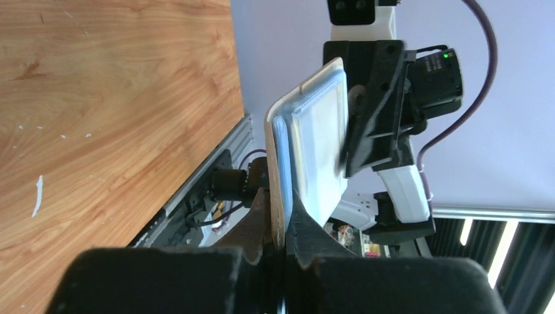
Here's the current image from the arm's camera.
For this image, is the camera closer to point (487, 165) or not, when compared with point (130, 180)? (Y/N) N
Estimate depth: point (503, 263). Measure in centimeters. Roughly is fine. 302 cm
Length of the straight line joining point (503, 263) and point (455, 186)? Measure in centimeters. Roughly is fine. 311 cm
